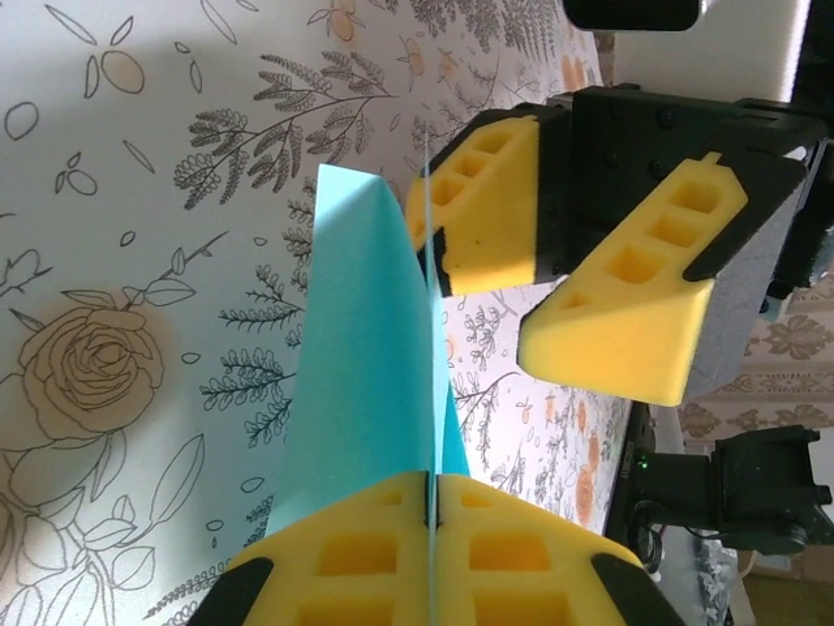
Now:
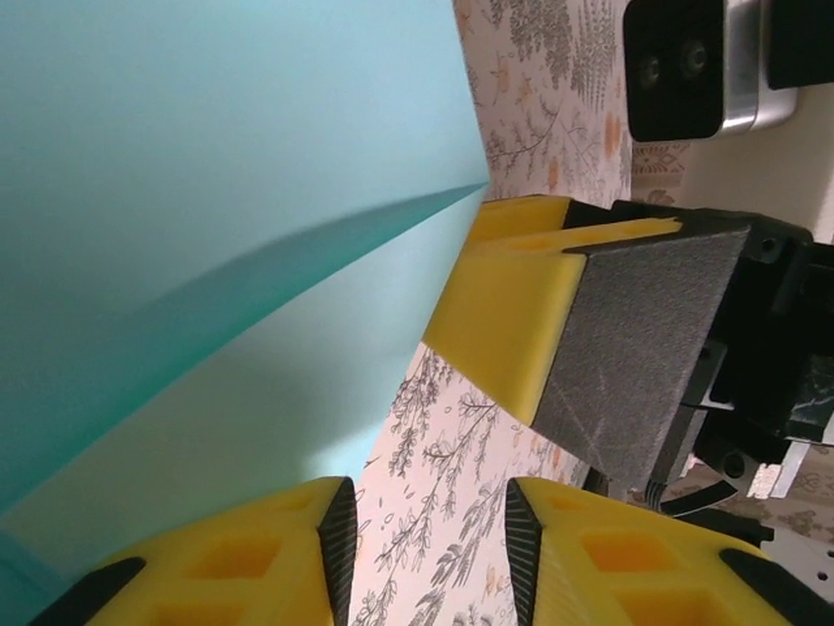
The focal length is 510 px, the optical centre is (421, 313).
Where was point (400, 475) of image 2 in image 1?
hidden
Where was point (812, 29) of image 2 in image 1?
out of view
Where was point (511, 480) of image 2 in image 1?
on the gripper
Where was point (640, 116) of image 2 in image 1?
moved
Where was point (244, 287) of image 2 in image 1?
moved
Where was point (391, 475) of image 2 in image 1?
hidden
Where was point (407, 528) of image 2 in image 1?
hidden
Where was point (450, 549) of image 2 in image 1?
hidden
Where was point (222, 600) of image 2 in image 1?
on the gripper
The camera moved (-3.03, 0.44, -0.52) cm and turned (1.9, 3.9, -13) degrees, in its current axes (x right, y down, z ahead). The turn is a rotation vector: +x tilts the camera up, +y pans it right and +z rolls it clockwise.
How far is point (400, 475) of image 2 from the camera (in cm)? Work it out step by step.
Match in image 1: hidden, so can't triangulate
Estimated depth ≈ 17.8 cm
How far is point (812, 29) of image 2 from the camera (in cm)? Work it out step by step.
Match in image 1: out of view, so can't triangulate
Estimated depth ≈ 11.4 cm
